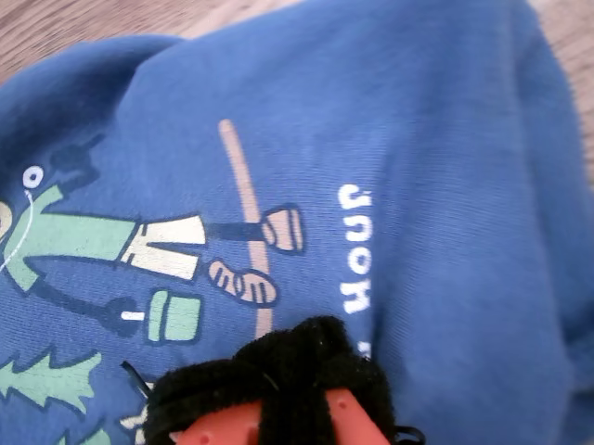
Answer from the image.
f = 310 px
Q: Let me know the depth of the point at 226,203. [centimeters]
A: Roughly 11.3 centimeters
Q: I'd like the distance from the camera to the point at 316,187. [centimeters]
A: Roughly 10.7 centimeters
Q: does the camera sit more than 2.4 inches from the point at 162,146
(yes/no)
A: Yes
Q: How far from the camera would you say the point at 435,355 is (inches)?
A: Roughly 3.8 inches
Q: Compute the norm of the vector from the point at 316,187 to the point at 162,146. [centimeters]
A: Roughly 6.0 centimeters
